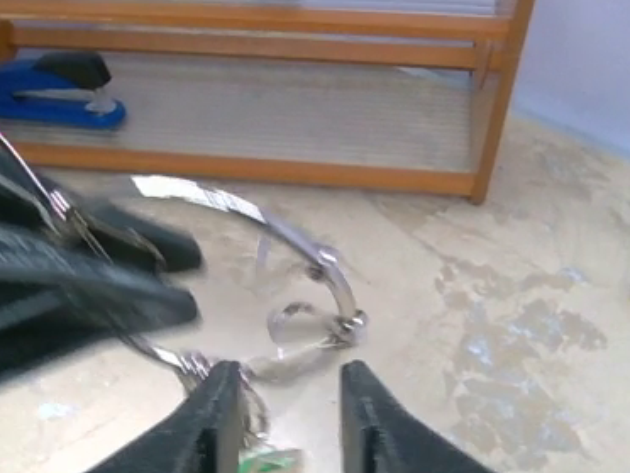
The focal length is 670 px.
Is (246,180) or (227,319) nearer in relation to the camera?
(227,319)

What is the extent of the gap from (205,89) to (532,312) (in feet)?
1.231

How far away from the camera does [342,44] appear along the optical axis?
0.665 metres

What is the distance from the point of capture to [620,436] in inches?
16.45

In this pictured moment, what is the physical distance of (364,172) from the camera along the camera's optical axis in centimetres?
54.9

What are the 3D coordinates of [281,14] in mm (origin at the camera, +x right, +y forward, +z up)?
(-22, 458, 146)

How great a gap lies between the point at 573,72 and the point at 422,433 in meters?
0.580

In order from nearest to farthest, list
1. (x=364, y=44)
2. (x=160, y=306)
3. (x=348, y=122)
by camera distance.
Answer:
(x=160, y=306) < (x=348, y=122) < (x=364, y=44)

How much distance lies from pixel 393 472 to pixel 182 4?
0.442m

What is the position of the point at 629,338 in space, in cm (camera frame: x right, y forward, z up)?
(22.0, 46.5, -7.2)

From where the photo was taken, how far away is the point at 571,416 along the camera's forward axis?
42.8cm

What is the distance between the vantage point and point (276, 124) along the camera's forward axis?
0.623m

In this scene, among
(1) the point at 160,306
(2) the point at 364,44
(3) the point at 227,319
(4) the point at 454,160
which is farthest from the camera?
(2) the point at 364,44

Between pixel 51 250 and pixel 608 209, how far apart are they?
0.492 meters

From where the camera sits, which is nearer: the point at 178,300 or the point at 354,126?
the point at 178,300

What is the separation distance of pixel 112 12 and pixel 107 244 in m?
0.346

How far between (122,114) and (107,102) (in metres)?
0.017

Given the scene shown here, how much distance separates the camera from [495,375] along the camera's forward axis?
449 millimetres

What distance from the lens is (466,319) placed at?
1.575ft

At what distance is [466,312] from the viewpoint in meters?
0.483

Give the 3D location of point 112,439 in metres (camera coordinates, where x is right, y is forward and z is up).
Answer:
(-0.134, 0.426, -0.134)

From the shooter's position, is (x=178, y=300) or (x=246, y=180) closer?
(x=178, y=300)

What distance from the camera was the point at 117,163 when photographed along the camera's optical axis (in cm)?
57.5
